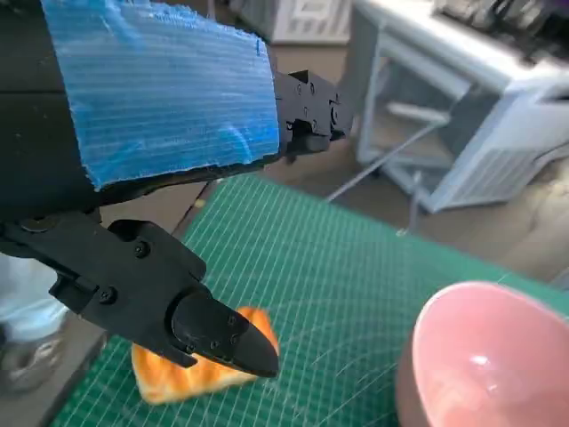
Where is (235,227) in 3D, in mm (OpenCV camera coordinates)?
(-57, 14, 414)

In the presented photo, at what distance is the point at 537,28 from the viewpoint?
47.41 inches

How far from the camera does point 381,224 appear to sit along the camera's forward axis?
19.20 inches

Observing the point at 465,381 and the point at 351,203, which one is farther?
the point at 351,203

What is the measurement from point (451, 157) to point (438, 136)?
92mm

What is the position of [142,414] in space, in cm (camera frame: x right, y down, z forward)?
(-10.5, 14.8, 25.7)

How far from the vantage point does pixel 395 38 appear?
1.194 m

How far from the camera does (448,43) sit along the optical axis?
1064 millimetres

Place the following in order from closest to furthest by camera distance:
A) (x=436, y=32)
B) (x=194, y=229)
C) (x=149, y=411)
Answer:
(x=149, y=411)
(x=194, y=229)
(x=436, y=32)

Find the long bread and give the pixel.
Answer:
[179,378]

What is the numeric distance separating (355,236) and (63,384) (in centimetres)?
34.1

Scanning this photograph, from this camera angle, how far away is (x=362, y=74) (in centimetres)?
114.3

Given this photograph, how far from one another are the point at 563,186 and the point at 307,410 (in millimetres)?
2274

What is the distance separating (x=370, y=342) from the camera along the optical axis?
1.146ft

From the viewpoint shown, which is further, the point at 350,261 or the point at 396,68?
the point at 396,68

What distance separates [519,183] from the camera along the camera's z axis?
1.541 metres

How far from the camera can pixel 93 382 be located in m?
0.263

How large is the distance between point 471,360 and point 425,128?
83.5 centimetres
